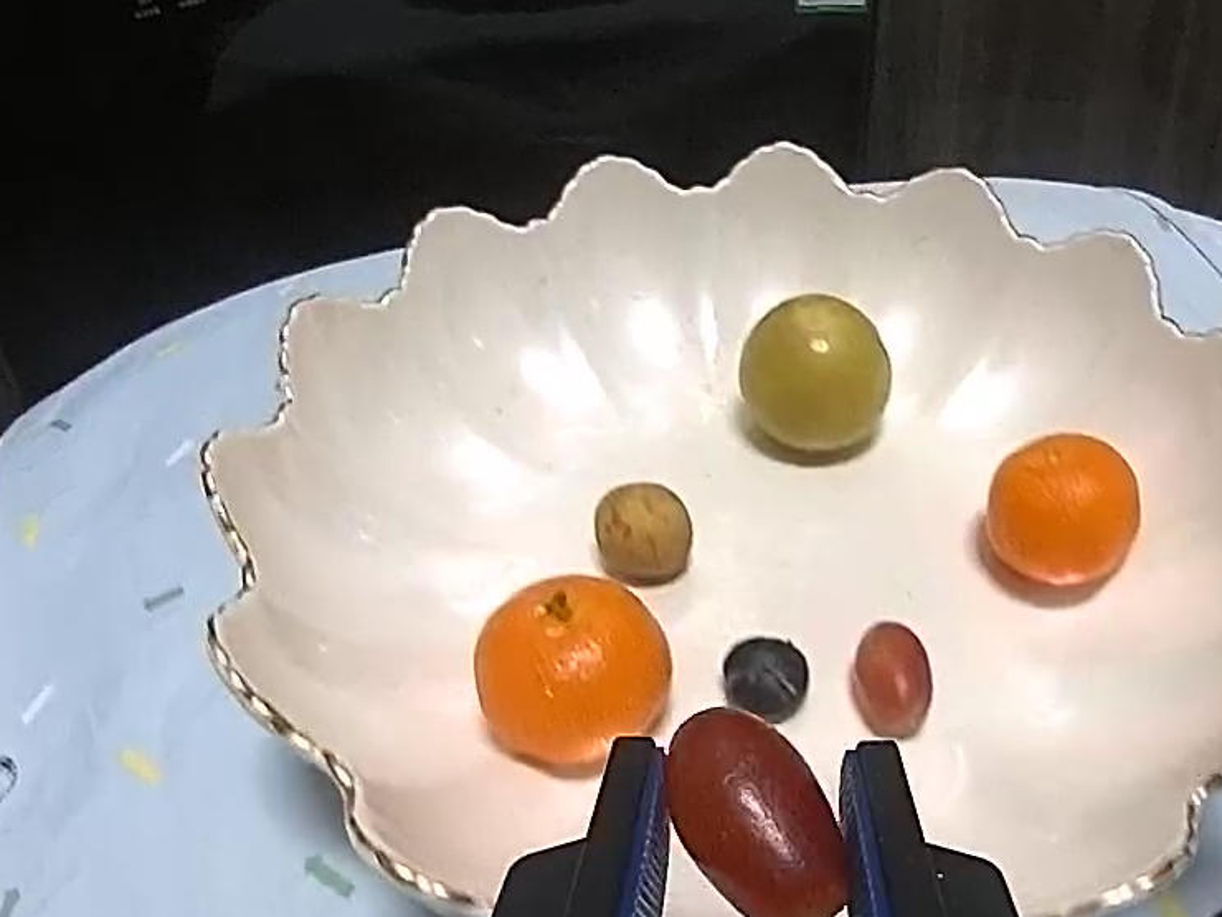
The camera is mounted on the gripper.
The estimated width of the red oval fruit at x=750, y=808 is 0.7 inches.
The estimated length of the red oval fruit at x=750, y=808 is 1.1 inches.
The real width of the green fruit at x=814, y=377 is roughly 1.8 inches.
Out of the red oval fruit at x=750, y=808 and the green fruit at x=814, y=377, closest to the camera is the red oval fruit.
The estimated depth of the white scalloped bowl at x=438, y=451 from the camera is 11.4 inches.
